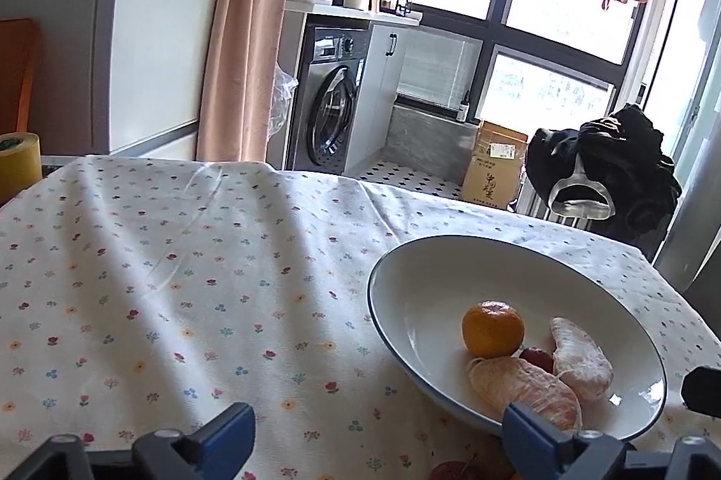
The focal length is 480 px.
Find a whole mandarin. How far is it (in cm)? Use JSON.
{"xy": [492, 328], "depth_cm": 28.1}
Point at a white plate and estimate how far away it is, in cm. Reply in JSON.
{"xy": [430, 280], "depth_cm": 33.4}
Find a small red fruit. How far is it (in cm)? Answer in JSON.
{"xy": [538, 360], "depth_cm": 27.6}
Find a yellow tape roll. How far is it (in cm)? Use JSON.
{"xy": [6, 166], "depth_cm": 33.1}
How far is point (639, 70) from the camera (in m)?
2.091
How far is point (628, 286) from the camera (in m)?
0.446
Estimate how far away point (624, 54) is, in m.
2.167
